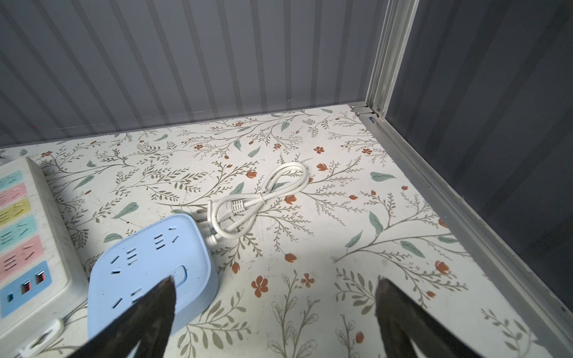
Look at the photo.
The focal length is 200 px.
- If the blue square socket block at column 164, row 250 and the white power strip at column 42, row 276 were packed in a box in reverse order from how the photo shows them, which side would the white power strip be on, left or right?
- right
- If you stood in front of the camera, facing it, which way, right or left, would you turn your head to look straight at the white power strip?
- right
